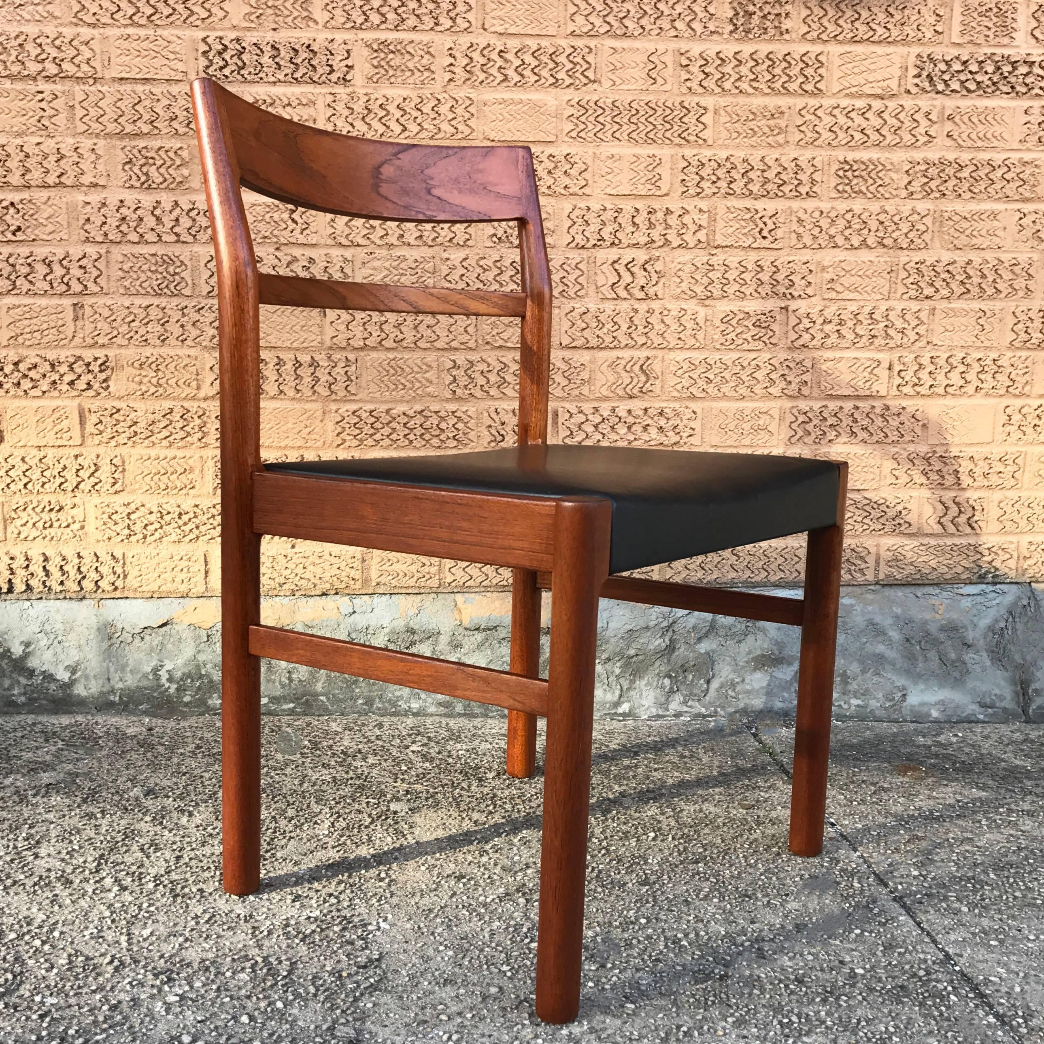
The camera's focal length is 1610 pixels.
**Question:** Determine the length of the brick @ x=277, y=58. Measure in metres. Just the number.
**Answer:** 0.20

